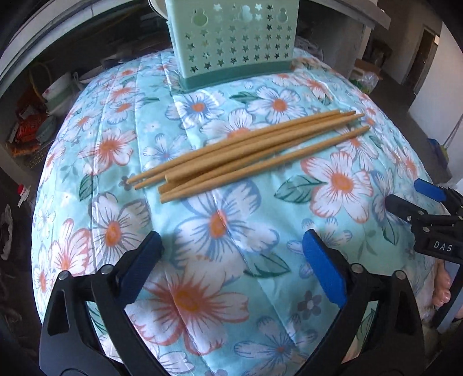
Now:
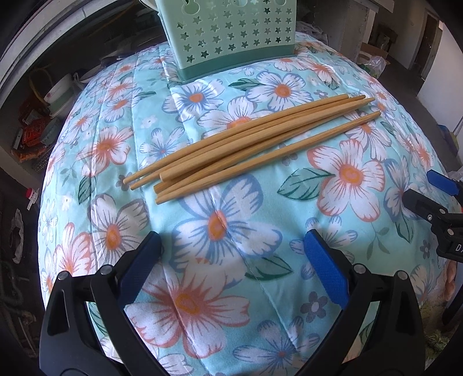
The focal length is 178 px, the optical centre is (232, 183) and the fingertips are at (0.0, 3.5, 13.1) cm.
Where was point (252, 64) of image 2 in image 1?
[252, 78]
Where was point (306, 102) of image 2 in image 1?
[300, 116]
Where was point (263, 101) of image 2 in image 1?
[261, 114]
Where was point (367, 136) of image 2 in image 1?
[355, 149]
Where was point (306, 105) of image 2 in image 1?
[301, 119]
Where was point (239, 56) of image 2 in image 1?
[239, 70]
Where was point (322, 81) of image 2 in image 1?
[316, 97]
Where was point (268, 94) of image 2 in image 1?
[266, 108]
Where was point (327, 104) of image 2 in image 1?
[320, 118]
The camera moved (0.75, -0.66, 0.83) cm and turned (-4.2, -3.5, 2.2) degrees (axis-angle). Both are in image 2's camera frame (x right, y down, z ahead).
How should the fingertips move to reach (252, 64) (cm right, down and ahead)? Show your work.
Same point in image 1: (252, 78)
Lens distortion: too large to triangulate
Depth ≈ 18.1 cm
Right of the camera ≈ 2.5 cm
Down from the camera ≈ -14.5 cm
From the fingertips = (right, down, depth) - fingertips = (2.5, -14.5, 18.1) - (0.0, 3.5, 13.1) = (2.5, -18.0, 5.0) cm
Between the fingers? no
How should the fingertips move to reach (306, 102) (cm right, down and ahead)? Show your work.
Same point in image 1: (300, 116)
Lens distortion: too large to triangulate
Depth ≈ 15.3 cm
Right of the camera ≈ 7.3 cm
Down from the camera ≈ -8.1 cm
From the fingertips = (right, down, depth) - fingertips = (7.3, -8.1, 15.3) - (0.0, 3.5, 13.1) = (7.3, -11.6, 2.2) cm
Between the fingers? no
